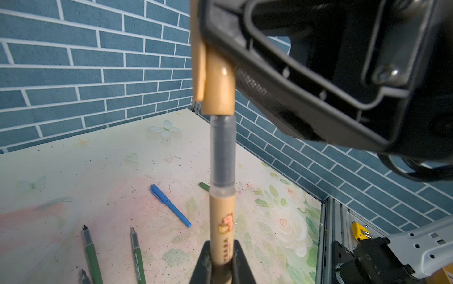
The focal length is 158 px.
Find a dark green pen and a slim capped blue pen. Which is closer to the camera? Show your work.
Dark green pen: pixel (92, 253), depth ≈ 26.9 cm
Slim capped blue pen: pixel (170, 206), depth ≈ 37.9 cm
Comparison: 26.9 < 37.9
Closer: dark green pen
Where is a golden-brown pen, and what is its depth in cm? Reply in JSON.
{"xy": [222, 221], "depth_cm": 7.0}
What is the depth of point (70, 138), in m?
0.42
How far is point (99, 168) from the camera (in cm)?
39.2
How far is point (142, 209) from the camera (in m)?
0.36
